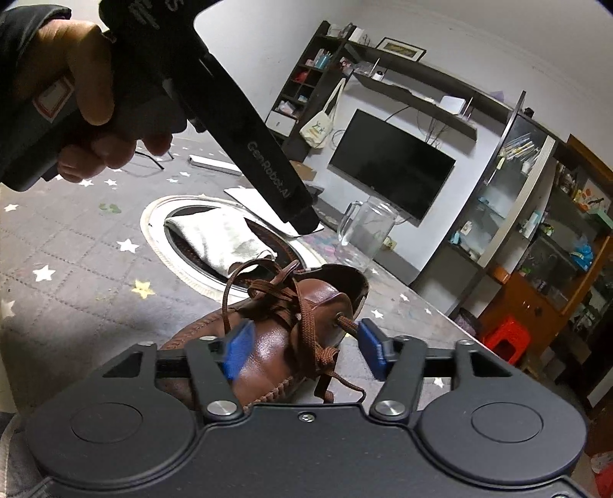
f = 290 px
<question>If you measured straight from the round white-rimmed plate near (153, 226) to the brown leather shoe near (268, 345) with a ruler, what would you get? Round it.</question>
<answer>26 centimeters</answer>
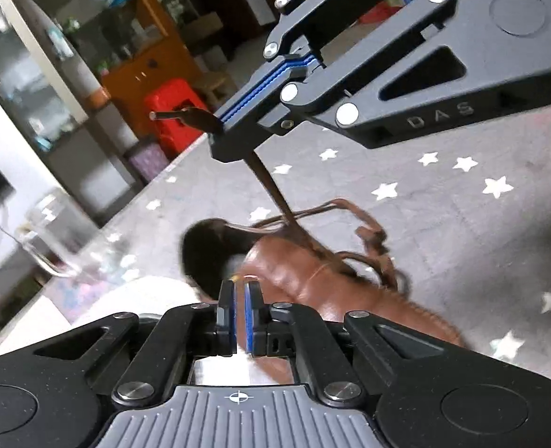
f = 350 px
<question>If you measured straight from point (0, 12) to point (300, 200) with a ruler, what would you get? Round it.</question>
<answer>210 centimeters</answer>
